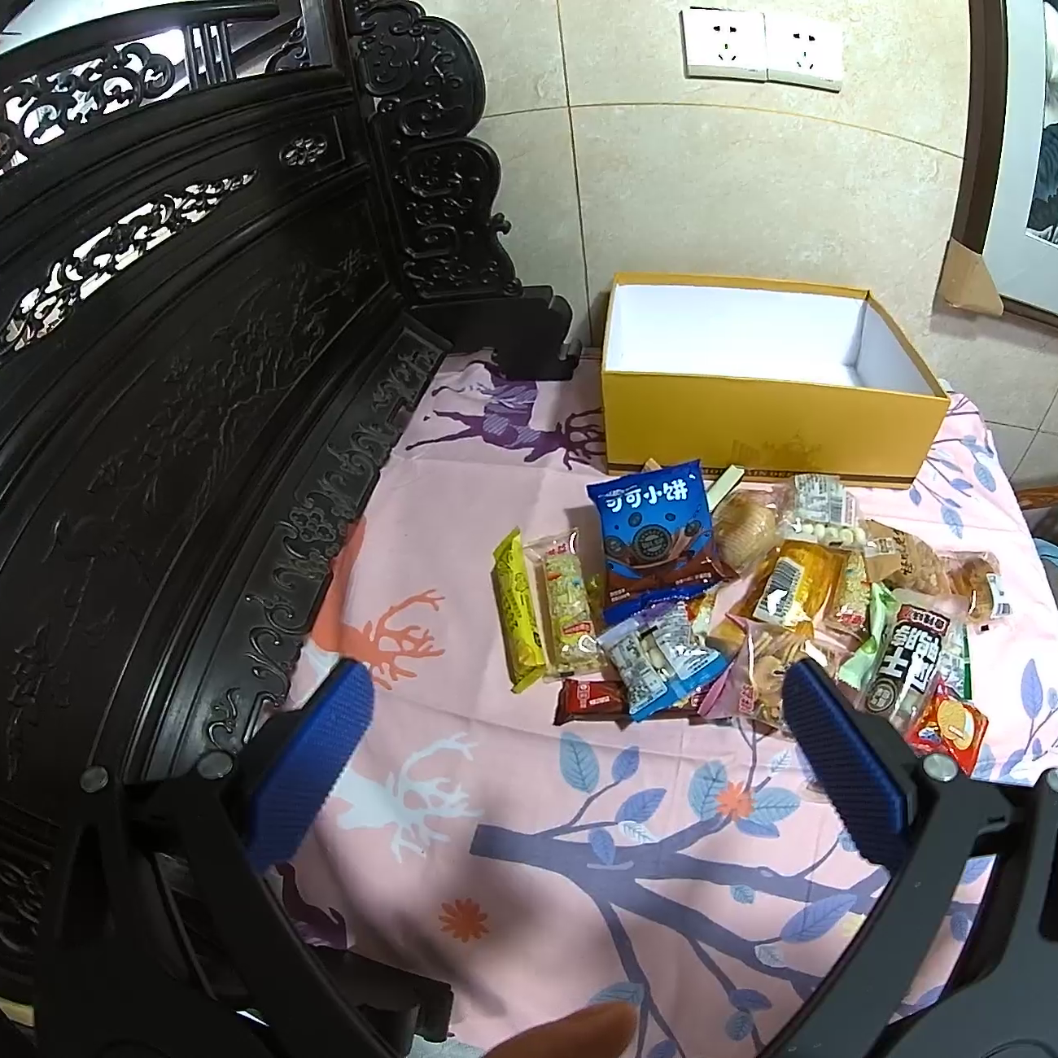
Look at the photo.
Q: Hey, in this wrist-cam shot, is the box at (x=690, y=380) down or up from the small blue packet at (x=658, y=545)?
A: up
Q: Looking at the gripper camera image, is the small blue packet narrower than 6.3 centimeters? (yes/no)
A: no
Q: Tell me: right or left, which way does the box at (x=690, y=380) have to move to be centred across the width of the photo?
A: left
